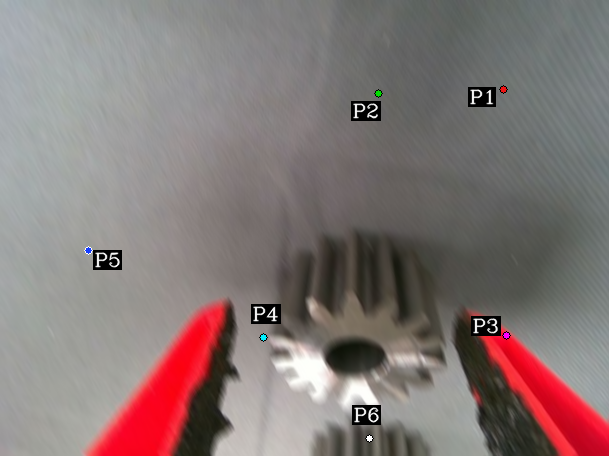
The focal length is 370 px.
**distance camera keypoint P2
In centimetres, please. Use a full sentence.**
Along the camera's viewing axis, keypoint P2 is 8.1 cm out.

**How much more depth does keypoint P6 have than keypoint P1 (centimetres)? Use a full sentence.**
How much farther keypoint P6 is than keypoint P1 from the camera: 7.1 cm.

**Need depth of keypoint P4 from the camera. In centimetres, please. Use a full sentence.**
The z-distance from the camera to keypoint P4 is 12.9 cm.

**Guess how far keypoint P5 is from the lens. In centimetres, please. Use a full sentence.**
The distance between the lens and keypoint P5 is 11.3 cm.

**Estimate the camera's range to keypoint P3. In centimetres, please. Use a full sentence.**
In camera coordinates, keypoint P3 has a depth of 8.0 cm.

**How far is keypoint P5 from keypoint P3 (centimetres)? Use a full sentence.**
The distance from keypoint P5 to keypoint P3 is 11.7 cm.

